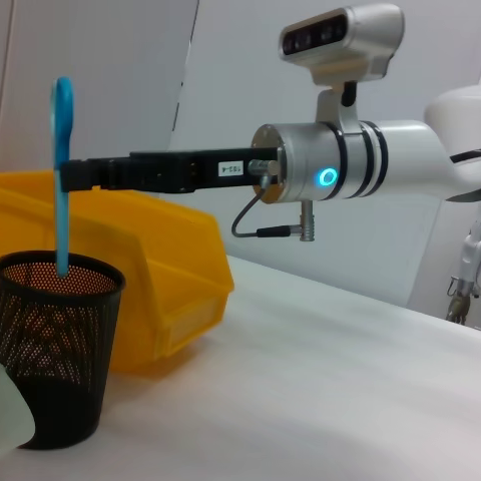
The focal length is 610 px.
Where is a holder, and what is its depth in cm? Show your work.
Pixel: (56, 352)
Opposite edges: (42, 449), (59, 276)
Apparent span = sqrt((59 - 42)**2 + (449 - 276)**2) = 174 px
Actual span ~ 11.4 cm
Distance = focal length * actual span / apparent span = 610 * 11.4 / 174 = 40.0 cm
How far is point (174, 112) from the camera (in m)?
0.93
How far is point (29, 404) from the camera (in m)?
0.37
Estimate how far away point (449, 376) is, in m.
0.63
